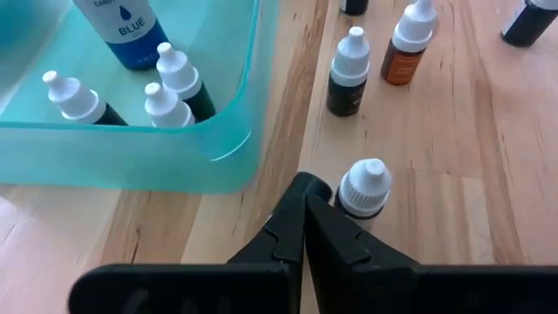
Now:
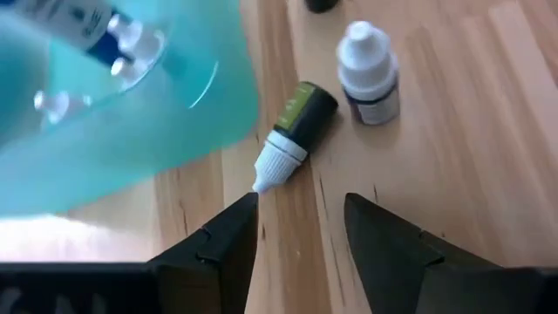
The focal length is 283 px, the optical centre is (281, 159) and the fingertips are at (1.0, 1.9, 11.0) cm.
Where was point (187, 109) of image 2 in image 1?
[203, 161]
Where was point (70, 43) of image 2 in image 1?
[97, 29]
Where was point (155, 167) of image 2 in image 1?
[127, 185]
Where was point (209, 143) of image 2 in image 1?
[196, 185]
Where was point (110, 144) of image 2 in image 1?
[102, 158]
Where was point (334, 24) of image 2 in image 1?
[344, 132]
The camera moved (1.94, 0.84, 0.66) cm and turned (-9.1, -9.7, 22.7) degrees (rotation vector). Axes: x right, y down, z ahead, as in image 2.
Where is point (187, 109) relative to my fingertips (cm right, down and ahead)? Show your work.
Match in image 1: (203, 161)
Lens distortion: small
Without the rotation = (203, 161) rotated by (9.1, 9.7, -22.7) degrees = (249, 138)
Parallax in x = 249 - 187 = 62 px
Pixels from centre = 249 - 281 = -32 px
Depth = (focal length * move right - pixels from centre * move ahead) / parallax = (283 * 1.94 - (-32) * 0.66) / 62 = (549.02 - (-21.12)) / 62 = 570.14 / 62 = 9.2 cm
Right of the camera = (x - centre x) * depth / focal length = (187 - 281) * 9.2 / 283 = -3.1 cm
Down from the camera = (y - centre y) * depth / focal length = (109 - 159) * 9.2 / 283 = -1.6 cm
Offset = (right, down, depth) - fingertips = (-3.1, -1.6, 9.2) - (1.0, 1.9, 11.0) = (-4.1, -3.5, -1.8) cm
Is that point where the fingertips would close? no
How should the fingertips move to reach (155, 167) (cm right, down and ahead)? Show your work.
Match in image 1: (127, 185)
Lens distortion: small
Without the rotation = (127, 185) rotated by (9.1, 9.7, -22.7) degrees = (196, 185)
Parallax in x = 196 - 155 = 41 px
Pixels from centre = 196 - 281 = -85 px
Depth = (focal length * move right - pixels from centre * move ahead) / parallax = (283 * 1.94 - (-85) * 0.66) / 41 = (549.02 - (-56.1)) / 41 = 605.12 / 41 = 14.8 cm
Right of the camera = (x - centre x) * depth / focal length = (155 - 281) * 14.8 / 283 = -6.6 cm
Down from the camera = (y - centre y) * depth / focal length = (167 - 159) * 14.8 / 283 = 0.4 cm
Offset = (right, down, depth) - fingertips = (-6.6, 0.4, 14.8) - (1.0, 1.9, 11.0) = (-7.6, -1.5, 3.8) cm
Is that point where the fingertips would close? no
